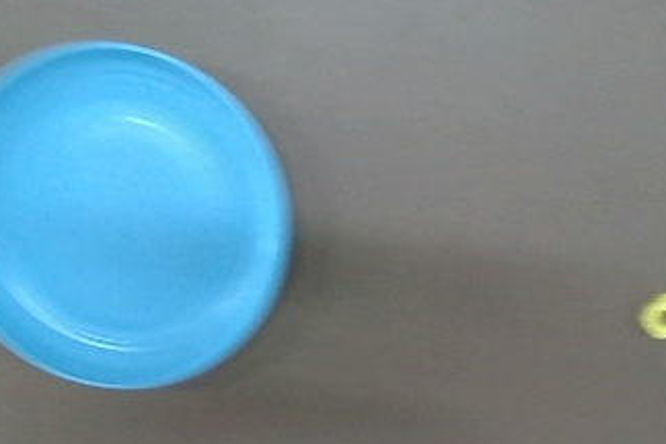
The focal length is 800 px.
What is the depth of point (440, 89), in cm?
45.1
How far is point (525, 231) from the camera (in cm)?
47.1
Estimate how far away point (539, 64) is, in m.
0.445
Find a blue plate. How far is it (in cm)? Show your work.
Position in the image: (112, 212)
Edges: (113, 44), (113, 387)
Apparent span = 387 - 44 = 343 px
Actual span ~ 19.5 cm
Distance = focal length * actual span / apparent span = 800 * 19.5 / 343 = 45.5 cm
